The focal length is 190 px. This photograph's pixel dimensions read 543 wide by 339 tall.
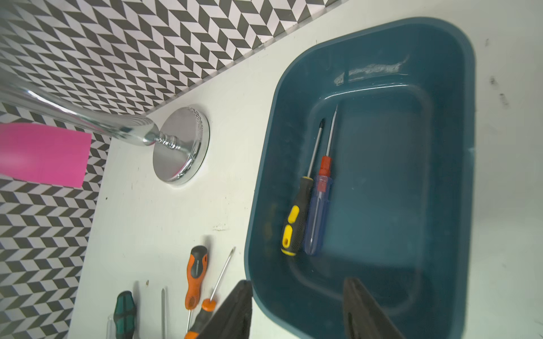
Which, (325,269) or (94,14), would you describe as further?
(94,14)

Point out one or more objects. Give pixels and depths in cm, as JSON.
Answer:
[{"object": "green-handled screwdriver", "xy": [125, 314], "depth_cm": 32.7}, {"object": "black-and-yellow screwdriver", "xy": [296, 216], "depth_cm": 20.6}, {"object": "dark teal storage box", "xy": [396, 140], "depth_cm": 19.5}]

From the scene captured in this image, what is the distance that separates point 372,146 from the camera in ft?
0.673

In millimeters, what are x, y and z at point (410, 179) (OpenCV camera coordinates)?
(123, 3, 181)

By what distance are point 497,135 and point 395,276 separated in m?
0.144

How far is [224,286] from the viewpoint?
0.867ft

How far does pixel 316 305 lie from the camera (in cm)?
17.5

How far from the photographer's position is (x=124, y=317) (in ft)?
1.067

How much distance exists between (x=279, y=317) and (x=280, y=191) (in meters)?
0.108

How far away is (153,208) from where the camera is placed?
0.394m

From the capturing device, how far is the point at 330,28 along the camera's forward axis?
0.909ft

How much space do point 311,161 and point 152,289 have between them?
35.6 cm

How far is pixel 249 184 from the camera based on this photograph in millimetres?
283

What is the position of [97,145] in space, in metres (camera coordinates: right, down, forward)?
(-0.563, -0.084, 0.577)

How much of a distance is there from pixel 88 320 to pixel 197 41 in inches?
24.34

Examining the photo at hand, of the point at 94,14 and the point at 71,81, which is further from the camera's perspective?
the point at 71,81

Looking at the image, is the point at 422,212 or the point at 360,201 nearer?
the point at 422,212

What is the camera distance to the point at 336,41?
18.5 centimetres
